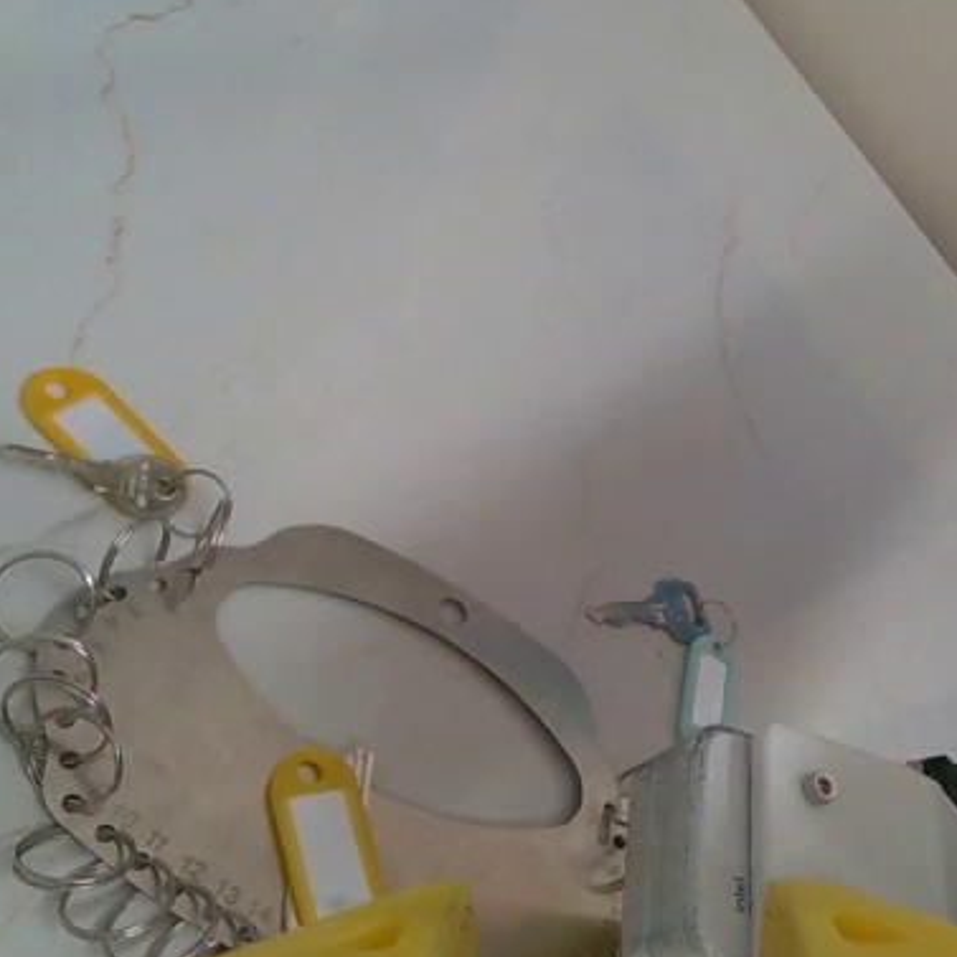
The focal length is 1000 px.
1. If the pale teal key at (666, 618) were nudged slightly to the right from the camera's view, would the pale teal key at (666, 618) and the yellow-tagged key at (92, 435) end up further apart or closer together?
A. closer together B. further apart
B
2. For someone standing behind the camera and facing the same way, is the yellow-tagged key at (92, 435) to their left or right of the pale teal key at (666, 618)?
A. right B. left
B
